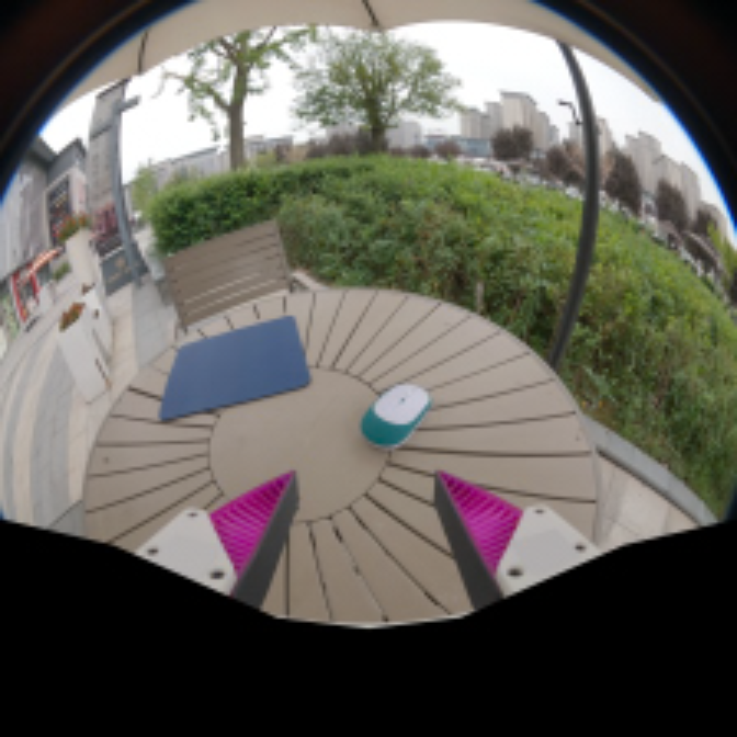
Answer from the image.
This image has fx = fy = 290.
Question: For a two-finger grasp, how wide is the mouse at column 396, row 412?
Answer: Something like 0.051 m.

